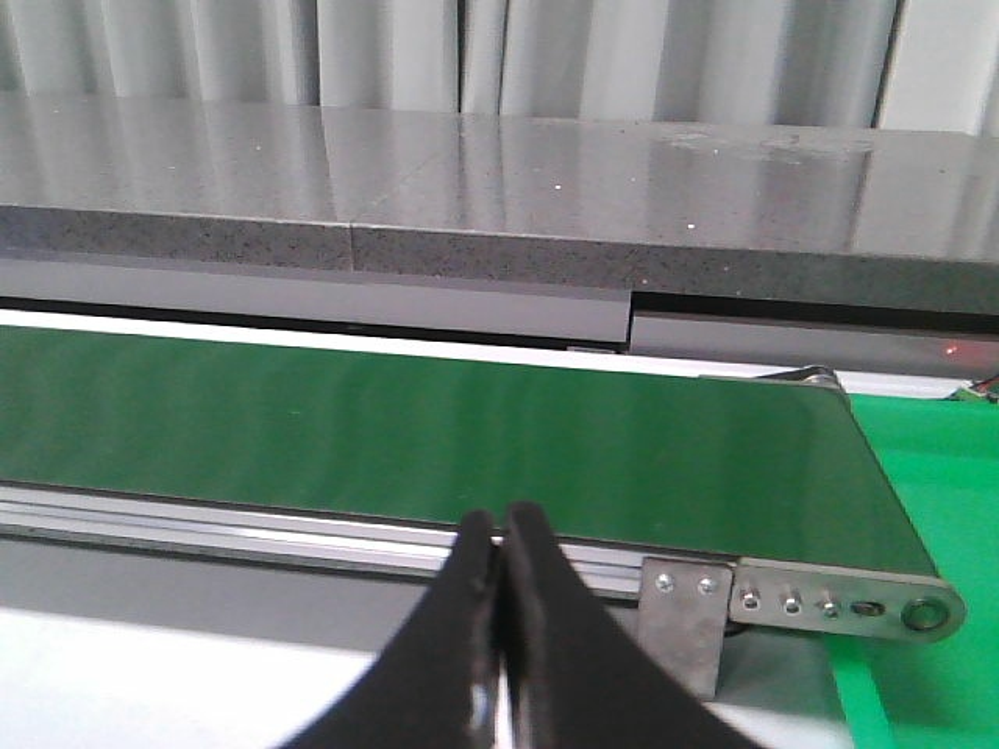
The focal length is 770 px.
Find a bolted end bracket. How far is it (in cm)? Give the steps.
Location: (845, 599)
Endpoints: (844, 634), (851, 568)
Span in pixels = √((851 − 844)² + (634 − 568)²) = 66 px
True span ≈ 2.6 cm
Distance = focal length × true span ÷ span in pixels = 770 × 2.6 ÷ 66 = 30.3 cm
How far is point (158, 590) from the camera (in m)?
0.37
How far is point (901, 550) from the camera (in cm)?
29.9
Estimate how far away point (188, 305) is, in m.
0.66
